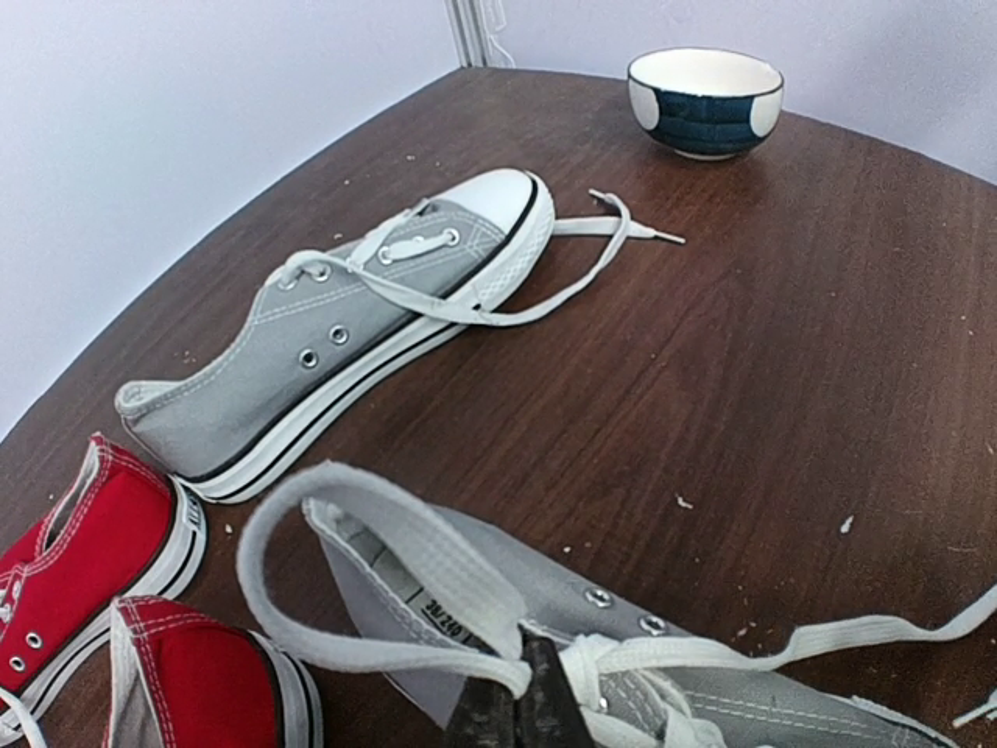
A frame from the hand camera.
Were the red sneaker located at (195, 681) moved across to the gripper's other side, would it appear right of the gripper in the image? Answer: yes
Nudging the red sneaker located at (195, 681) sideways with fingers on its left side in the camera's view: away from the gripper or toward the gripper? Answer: toward the gripper
